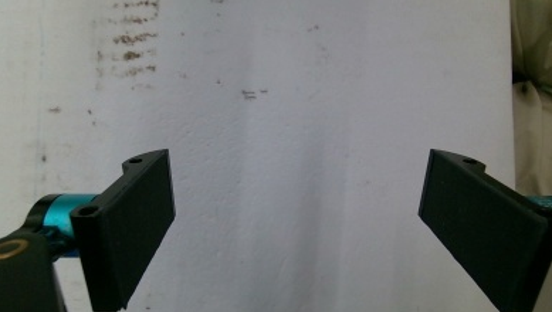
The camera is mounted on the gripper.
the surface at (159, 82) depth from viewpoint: 7.7 in
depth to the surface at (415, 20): 7.8 in
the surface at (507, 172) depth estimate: 7.5 in
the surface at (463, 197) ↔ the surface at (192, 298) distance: 6.4 in
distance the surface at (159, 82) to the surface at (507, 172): 8.8 in
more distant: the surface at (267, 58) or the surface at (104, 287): The surface at (267, 58)
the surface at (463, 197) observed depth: 3.4 in
